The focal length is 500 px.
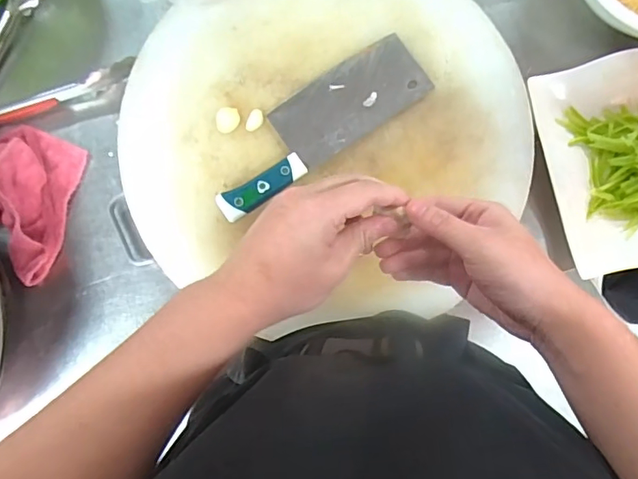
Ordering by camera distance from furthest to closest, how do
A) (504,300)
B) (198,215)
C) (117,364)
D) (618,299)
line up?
(618,299)
(198,215)
(504,300)
(117,364)

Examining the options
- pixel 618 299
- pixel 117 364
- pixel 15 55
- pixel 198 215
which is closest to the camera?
pixel 117 364

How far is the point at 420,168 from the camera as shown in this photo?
1.868 ft

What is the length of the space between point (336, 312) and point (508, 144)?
0.277 m

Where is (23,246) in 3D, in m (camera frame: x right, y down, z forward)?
(-0.324, 0.008, 0.576)

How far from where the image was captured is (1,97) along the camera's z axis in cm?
63.1

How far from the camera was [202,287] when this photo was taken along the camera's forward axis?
34.2 centimetres

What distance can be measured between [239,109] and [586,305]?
0.413 m

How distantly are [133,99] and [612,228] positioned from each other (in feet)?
1.877

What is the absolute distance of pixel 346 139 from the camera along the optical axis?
564 millimetres

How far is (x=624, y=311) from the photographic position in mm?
1236

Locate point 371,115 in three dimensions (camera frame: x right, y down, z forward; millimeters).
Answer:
(60, -141, 567)

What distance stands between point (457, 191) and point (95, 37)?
501 mm

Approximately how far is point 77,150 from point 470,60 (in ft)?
1.547

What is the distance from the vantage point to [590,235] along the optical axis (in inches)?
22.41

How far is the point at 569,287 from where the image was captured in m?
0.331

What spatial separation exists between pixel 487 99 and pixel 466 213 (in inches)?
10.04

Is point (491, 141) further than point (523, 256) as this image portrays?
Yes

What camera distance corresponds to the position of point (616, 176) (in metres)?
0.569

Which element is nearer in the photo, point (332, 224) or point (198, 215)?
point (332, 224)

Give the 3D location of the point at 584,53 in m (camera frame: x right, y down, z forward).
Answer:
(0.334, -0.235, 0.612)

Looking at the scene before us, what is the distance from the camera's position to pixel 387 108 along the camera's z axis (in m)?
0.568

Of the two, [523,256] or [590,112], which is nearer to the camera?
[523,256]
